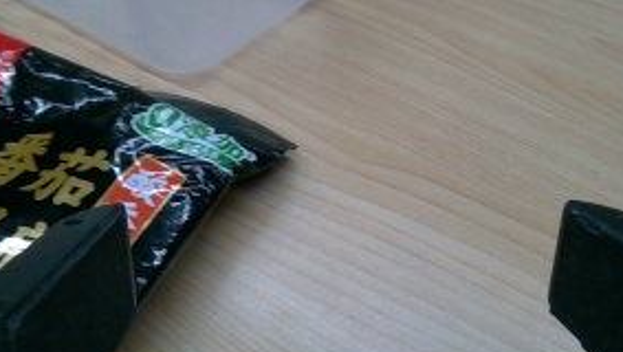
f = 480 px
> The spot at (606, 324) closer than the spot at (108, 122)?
yes
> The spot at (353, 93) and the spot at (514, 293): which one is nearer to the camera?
the spot at (514, 293)
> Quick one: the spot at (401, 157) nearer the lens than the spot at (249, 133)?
no
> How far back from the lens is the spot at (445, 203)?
19.2 centimetres
